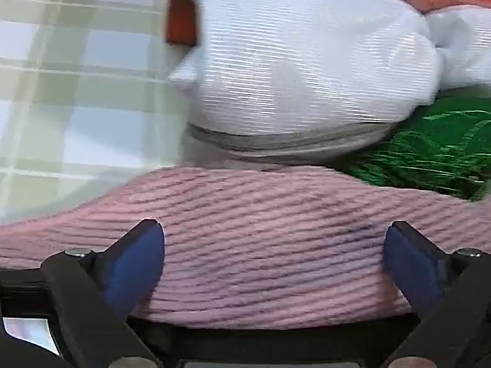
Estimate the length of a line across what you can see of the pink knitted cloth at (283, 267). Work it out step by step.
Real span ~ 5.1 cm
Opposite edges: (283, 168), (284, 328)
Apparent span = sqrt((284 - 283)**2 + (328 - 168)**2) = 160 px
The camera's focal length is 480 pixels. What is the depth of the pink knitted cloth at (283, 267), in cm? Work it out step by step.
Distance = focal length * real span / apparent span = 480 * 5.1 / 160 = 15.3 cm
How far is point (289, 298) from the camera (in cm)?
13.6
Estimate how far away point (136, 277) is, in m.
0.11
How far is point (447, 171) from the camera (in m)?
0.18
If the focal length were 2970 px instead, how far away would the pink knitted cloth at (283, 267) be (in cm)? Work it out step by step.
Distance = focal length * real span / apparent span = 2970 * 5.1 / 160 = 94.7 cm
